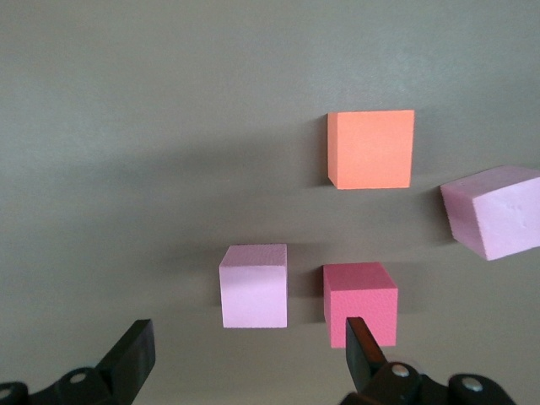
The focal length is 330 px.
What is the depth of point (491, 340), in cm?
35.9
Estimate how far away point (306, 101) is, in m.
0.308
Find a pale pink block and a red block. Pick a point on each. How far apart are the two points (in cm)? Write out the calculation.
Pale pink block: at (253, 283), depth: about 28.5 cm
Red block: at (361, 301), depth: about 29.3 cm
Offset across the image: about 9.8 cm
Depth offset = 29.3 - 28.5 = 0.8 cm
Total distance = sqrt(offset across the image^2 + depth offset^2) = sqrt(9.8^2 + 0.8^2) = 9.8 cm
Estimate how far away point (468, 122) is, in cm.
30.5
